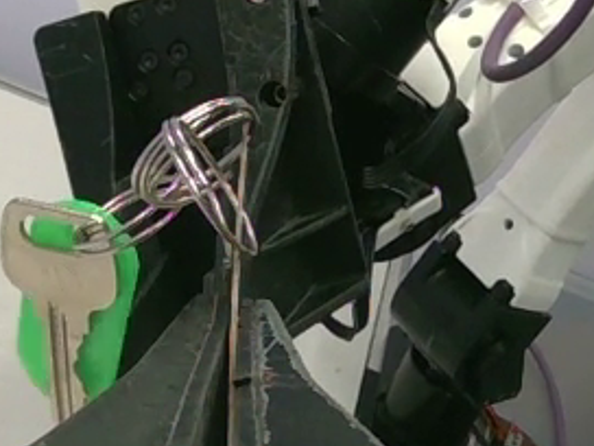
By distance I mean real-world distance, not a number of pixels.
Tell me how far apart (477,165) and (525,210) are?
13.2cm

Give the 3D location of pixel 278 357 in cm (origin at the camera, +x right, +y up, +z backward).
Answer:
(-0.2, -1.6, -11.4)

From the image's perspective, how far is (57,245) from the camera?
0.548 feet

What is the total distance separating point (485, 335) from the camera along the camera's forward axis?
0.559 metres

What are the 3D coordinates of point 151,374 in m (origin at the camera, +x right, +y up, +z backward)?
(-0.016, -0.017, -0.106)

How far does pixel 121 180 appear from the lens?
0.264m

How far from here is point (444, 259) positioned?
0.581 meters

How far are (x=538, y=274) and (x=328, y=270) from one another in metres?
0.308

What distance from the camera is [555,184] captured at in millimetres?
542

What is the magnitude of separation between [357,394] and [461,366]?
14.1 centimetres

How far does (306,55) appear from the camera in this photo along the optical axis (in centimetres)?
27.2

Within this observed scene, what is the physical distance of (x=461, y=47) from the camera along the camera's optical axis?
0.417 metres

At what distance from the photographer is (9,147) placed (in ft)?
2.606

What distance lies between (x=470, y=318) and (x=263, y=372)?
469 mm

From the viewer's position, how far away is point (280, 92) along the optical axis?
10.42 inches

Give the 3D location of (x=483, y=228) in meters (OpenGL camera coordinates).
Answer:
(0.111, -0.003, -0.567)
